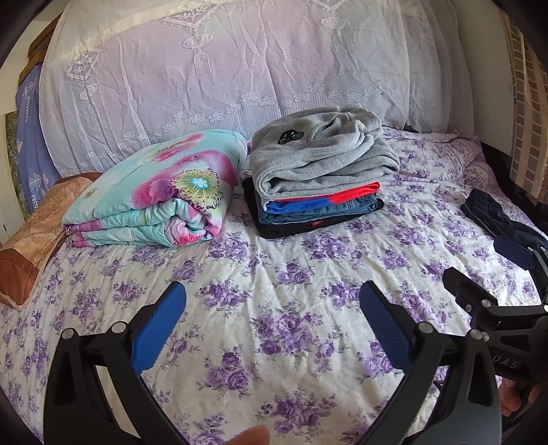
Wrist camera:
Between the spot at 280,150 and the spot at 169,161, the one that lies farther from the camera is the spot at 169,161.
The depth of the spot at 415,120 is 574 millimetres.
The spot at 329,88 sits 547 millimetres from the camera.
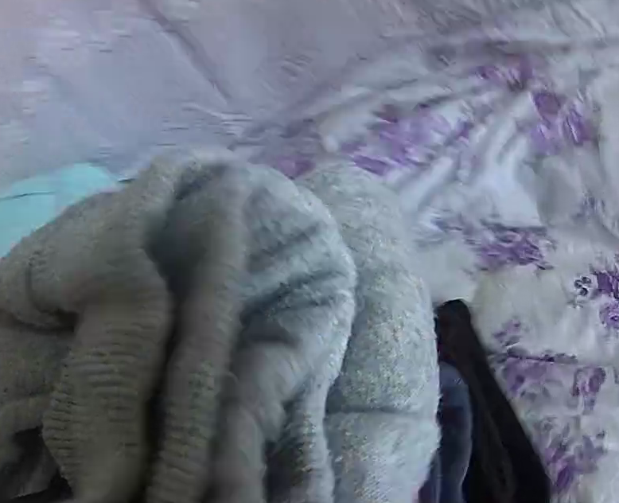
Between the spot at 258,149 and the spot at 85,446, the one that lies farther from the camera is the spot at 258,149.
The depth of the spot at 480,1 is 262 millimetres.
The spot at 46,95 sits 378 millimetres from the camera.
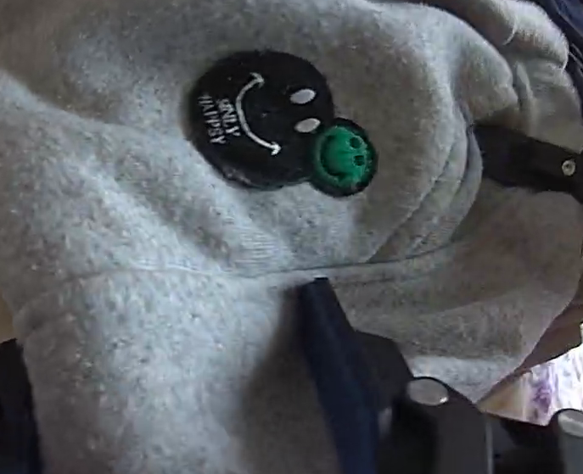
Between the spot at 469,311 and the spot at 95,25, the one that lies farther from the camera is the spot at 469,311.
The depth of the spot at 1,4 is 109 millimetres.
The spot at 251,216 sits 119 millimetres from the camera.
